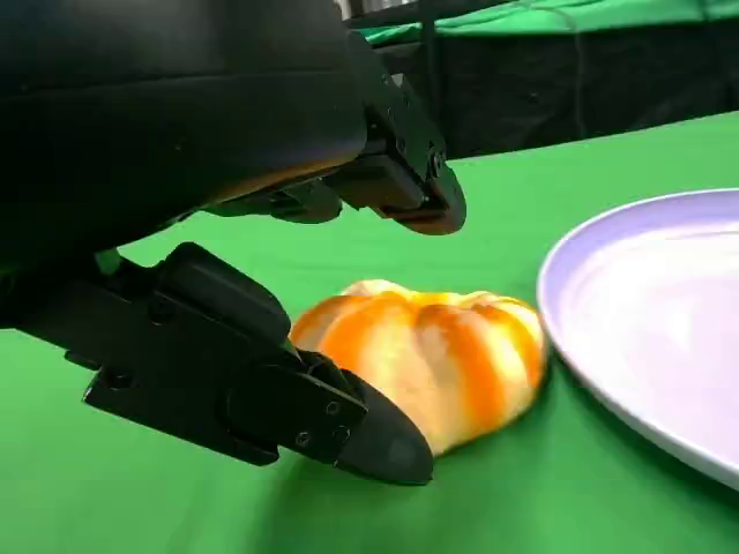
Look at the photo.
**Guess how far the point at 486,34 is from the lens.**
about 727mm

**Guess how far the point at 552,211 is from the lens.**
about 325mm

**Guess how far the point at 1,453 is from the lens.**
about 219mm

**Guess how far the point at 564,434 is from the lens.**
about 166mm

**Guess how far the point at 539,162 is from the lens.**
about 416mm

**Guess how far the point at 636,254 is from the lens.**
about 240mm

